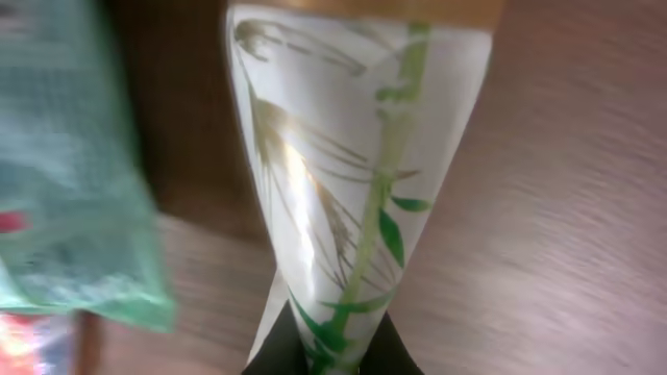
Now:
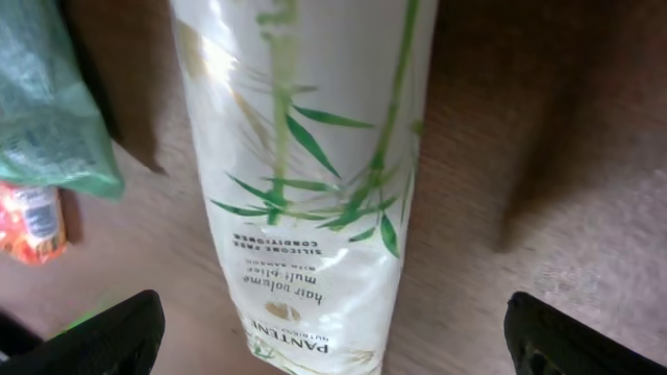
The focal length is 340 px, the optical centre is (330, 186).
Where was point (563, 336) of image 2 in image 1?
on the gripper
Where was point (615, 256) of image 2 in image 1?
out of view
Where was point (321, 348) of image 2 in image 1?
out of view
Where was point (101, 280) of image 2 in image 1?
out of view
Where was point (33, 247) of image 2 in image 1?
out of view
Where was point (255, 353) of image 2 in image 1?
out of view
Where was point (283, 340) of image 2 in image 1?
out of view
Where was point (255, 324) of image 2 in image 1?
out of view
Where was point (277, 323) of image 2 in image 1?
out of view
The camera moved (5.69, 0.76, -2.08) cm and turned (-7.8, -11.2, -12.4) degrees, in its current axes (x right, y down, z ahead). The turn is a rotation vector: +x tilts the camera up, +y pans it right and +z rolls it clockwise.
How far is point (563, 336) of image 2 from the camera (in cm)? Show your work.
Same point in image 1: it moves with the camera, so can't triangulate
Depth ≈ 7.1 cm
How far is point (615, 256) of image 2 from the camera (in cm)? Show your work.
Same point in image 1: out of view, so can't triangulate
Depth ≈ 9.2 cm
